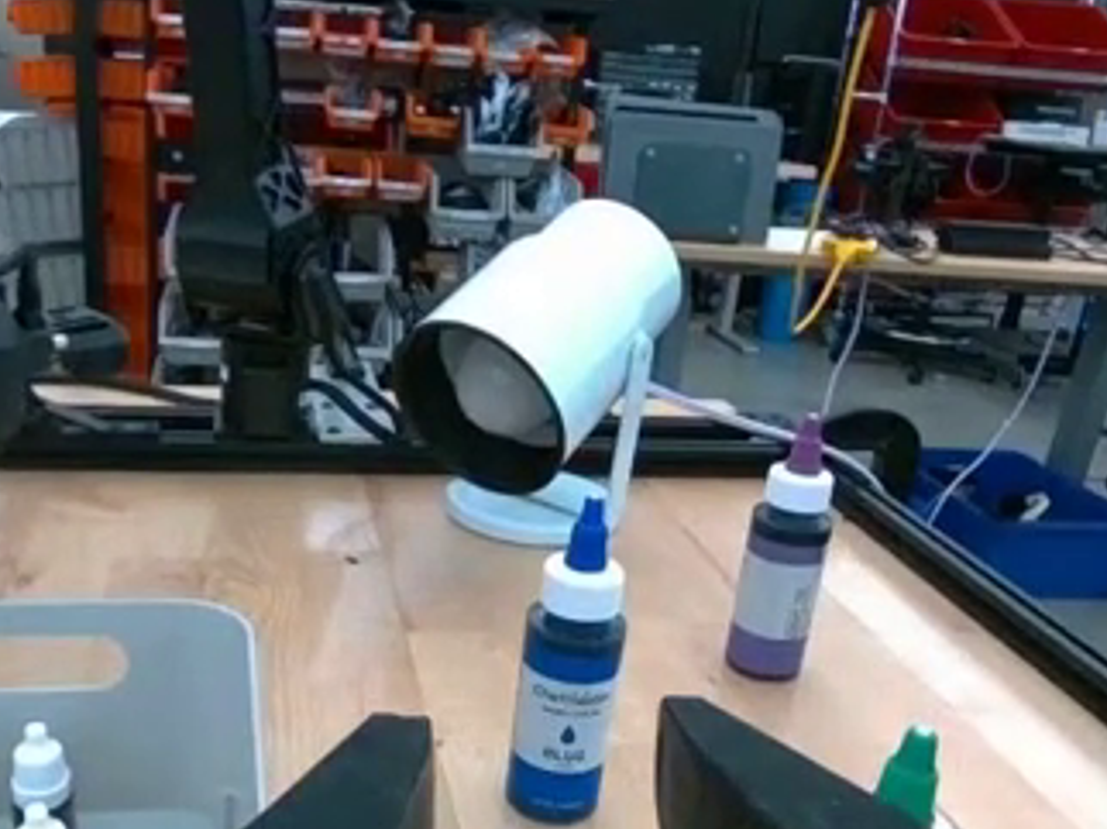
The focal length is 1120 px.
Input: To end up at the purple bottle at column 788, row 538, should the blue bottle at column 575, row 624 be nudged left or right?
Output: right
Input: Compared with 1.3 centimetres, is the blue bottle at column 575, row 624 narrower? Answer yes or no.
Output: no
